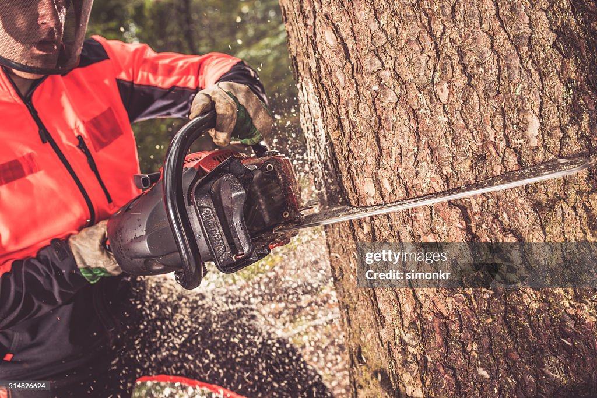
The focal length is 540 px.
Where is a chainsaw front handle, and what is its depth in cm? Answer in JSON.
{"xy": [178, 199], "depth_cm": 75.0}
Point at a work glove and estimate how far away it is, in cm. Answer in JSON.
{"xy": [234, 114], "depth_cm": 91.3}
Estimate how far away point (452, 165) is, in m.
0.775
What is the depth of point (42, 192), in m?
0.972
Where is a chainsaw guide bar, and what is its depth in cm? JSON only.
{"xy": [448, 196], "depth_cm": 75.3}
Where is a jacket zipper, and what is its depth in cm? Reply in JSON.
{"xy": [54, 145], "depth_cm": 98.5}
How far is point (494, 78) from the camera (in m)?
0.740
